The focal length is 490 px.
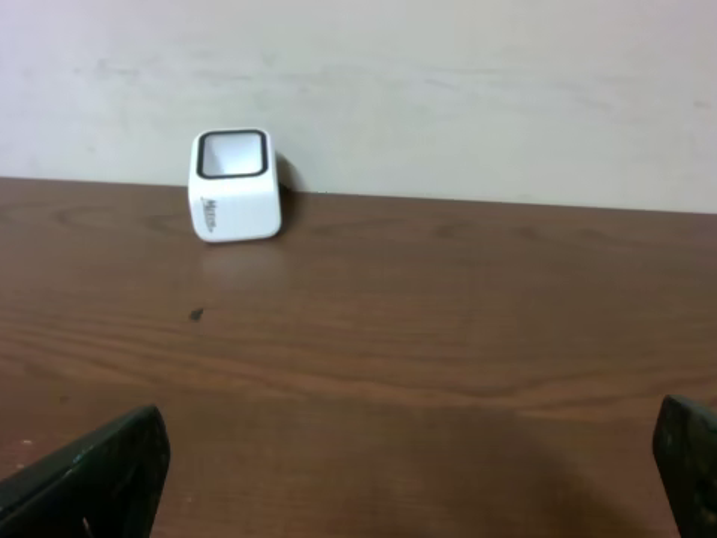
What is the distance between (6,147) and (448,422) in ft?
2.191

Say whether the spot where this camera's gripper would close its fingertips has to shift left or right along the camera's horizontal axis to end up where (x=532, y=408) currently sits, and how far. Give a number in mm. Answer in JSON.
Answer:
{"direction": "right", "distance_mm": 106}

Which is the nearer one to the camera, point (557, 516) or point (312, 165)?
point (557, 516)

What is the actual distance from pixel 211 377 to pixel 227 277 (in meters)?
0.130

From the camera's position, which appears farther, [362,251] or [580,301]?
[362,251]

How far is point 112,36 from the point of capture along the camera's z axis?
0.559 m

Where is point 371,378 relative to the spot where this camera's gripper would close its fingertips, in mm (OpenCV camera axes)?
(1, 42, 243)

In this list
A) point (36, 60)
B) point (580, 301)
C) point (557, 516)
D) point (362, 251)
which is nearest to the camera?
point (557, 516)

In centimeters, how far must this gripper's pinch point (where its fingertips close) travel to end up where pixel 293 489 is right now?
19.9

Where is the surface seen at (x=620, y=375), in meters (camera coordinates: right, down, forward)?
(0.187, 0.076, 0.328)

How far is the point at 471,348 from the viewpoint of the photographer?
1.177 feet

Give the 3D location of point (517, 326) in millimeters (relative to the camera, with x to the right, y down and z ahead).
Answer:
(128, 46, 379)

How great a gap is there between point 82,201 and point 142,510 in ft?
1.991

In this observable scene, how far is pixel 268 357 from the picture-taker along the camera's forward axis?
360mm

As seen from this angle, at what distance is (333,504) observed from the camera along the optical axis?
25.9cm

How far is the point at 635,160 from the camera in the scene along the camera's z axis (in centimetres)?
52.2

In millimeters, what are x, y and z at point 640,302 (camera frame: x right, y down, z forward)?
(246, 29, 401)

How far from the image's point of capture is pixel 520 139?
0.534m

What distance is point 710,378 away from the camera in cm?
32.2

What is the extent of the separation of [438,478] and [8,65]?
26.11 inches

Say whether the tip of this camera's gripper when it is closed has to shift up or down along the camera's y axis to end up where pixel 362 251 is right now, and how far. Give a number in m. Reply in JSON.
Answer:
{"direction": "up", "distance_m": 0.052}

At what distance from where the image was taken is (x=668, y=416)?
8.6 cm

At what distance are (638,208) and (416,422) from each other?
42.5 centimetres

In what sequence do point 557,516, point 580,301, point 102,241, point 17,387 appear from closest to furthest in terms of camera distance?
point 557,516, point 17,387, point 580,301, point 102,241

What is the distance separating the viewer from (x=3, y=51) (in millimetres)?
591

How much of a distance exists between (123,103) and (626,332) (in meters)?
0.596

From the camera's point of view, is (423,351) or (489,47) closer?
(423,351)
